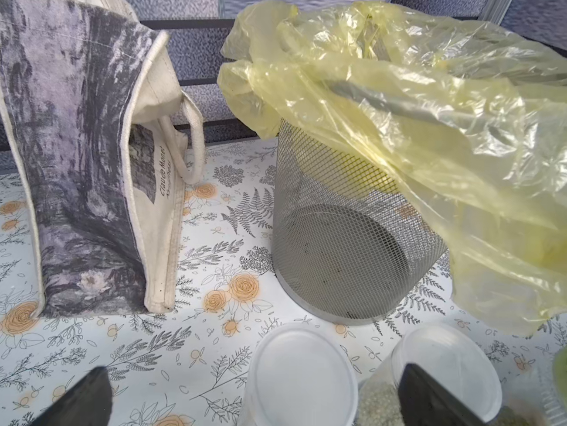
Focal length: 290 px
Prompt: After going 2 inches forward, am I still short of the white-lidded jar at (300, 391)? Answer yes or no.
Response: no

Prompt: After going 4.1 inches forward, am I still short of the tote at (39, 35)? Answer yes or no.
Response: yes

Prompt: With depth held fixed, what translation aligns the gripper with the white-lidded jar at (300, 391)? Roughly is fine.
Response: right by 1 inch, then down by 2 inches

